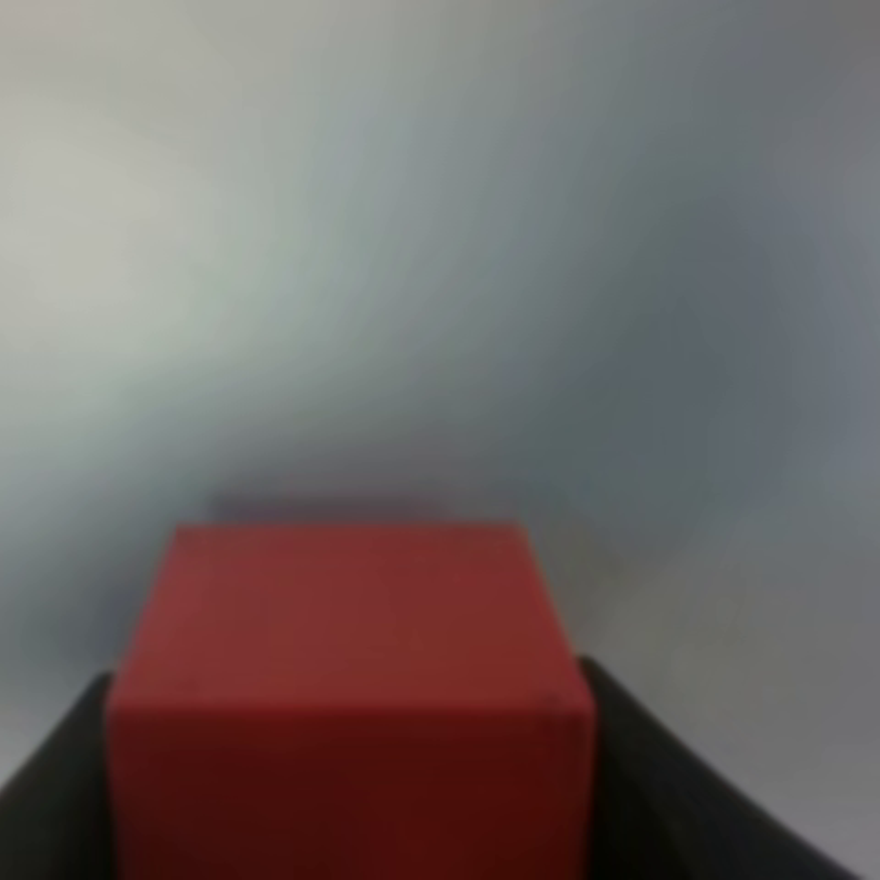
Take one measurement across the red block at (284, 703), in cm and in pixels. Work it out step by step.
True size ≈ 4.3 cm
Endpoints: (109, 703), (591, 703)
Apparent size = 591 - 109 = 482 px
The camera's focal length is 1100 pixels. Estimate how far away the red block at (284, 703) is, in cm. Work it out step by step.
Distance = focal length × true size / apparent size = 1100 × 4.3 / 482 = 9.8 cm
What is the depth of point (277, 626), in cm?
11.1
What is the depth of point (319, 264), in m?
0.129
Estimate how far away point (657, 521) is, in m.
0.136
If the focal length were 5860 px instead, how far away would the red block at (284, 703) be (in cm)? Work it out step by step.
Distance = focal length × true size / apparent size = 5860 × 4.3 / 482 = 52.3 cm
